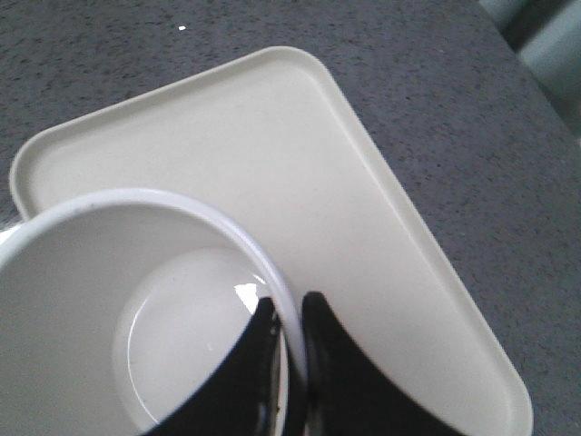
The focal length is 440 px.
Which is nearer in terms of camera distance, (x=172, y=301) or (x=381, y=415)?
(x=381, y=415)

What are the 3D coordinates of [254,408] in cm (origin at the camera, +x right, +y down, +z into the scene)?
(-0.6, 3.0, 6.8)

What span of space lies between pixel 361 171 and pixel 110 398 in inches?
8.16

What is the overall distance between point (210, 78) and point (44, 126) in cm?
10.8

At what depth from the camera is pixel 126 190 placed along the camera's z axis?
0.401ft

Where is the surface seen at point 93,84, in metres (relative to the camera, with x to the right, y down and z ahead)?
(-0.131, -0.081, 0.293)

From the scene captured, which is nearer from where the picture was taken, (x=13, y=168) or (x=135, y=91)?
(x=13, y=168)

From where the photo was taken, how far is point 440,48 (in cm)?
35.1

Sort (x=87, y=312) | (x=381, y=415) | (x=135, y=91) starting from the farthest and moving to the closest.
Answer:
1. (x=135, y=91)
2. (x=87, y=312)
3. (x=381, y=415)

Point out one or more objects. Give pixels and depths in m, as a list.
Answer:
- plate (300, 163): 0.300 m
- mug (110, 301): 0.159 m

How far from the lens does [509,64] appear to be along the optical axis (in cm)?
35.9

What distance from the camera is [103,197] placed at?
121 millimetres

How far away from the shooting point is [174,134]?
0.956 ft

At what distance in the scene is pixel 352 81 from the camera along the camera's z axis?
12.94 inches

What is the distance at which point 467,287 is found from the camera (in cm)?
29.6

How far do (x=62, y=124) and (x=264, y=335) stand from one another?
23.8 cm

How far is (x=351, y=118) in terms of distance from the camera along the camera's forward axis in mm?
310

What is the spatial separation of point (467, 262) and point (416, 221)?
0.046m
